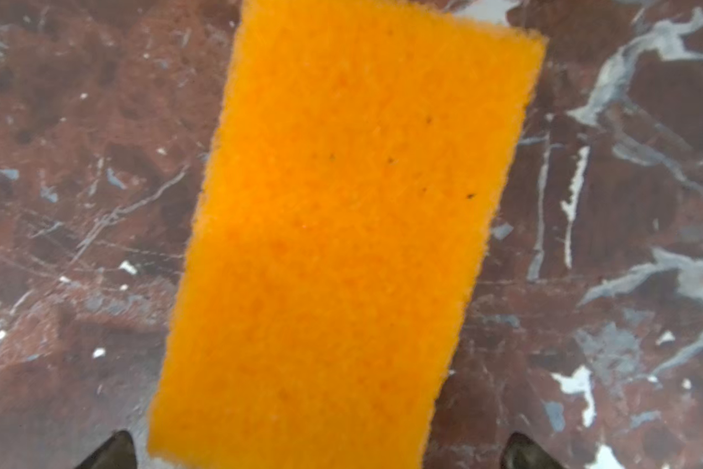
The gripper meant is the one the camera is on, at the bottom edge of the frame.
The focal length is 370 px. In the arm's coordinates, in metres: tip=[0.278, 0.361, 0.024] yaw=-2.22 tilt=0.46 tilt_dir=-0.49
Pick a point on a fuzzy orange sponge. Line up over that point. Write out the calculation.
Fuzzy orange sponge: pixel (377, 94)
Where the gripper would land: (317, 449)
Gap right in the picture ≈ 0.013 m
Gap up in the picture ≈ 0.082 m
Picture right, in the arm's axes = (cos(yaw), sin(yaw)) = (cos(-2.22), sin(-2.22)) = (-0.605, -0.797)
Picture up, in the arm's axes = (-sin(yaw), cos(yaw)) = (0.797, -0.605)
Move = gap right × picture right + gap up × picture up = 0.013 × (-0.605, -0.797) + 0.082 × (0.797, -0.605) = (0.057, -0.060) m
Goal = tip + move = (0.278, 0.361) + (0.057, -0.060) = (0.335, 0.301) m
Distance to move = √(0.057² + (-0.060)²) = 0.083 m
Lined up before moving (within 0.02 m)? 0.083 ≥ 0.02, so no
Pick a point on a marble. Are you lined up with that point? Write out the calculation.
Marble: pixel (16, 38)
Where the gripper would land: (317, 449)
Gap right in the picture ≈ -0.091 m
Gap up in the picture ≈ 0.104 m
Picture right, in the arm's axes = (cos(yaw), sin(yaw)) = (cos(-2.22), sin(-2.22)) = (-0.605, -0.797)
Picture up, in the arm's axes = (-sin(yaw), cos(yaw)) = (0.797, -0.605)
Move = gap right × picture right + gap up × picture up = -0.091 × (-0.605, -0.797) + 0.104 × (0.797, -0.605) = (0.138, 0.010) m
Goal = tip + move = (0.278, 0.361) + (0.138, 0.010) = (0.416, 0.371) m
Distance to move = √(0.138² + 0.010²) = 0.138 m
Lined up (within 0.02 m)? 0.138 ≥ 0.02, so no
